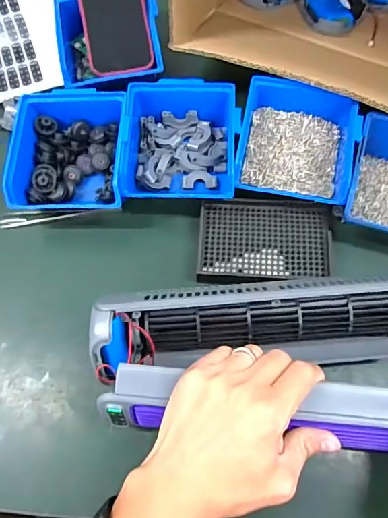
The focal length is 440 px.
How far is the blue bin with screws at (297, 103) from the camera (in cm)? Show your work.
Endpoints: (240, 132), (353, 153)
Actual size ~ 12.3 cm
Apparent size = sqrt((353 - 240)**2 + (153 - 132)**2) = 115 px
Depth = focal length * actual size / apparent size = 440 * 12.3 / 115 = 47.1 cm
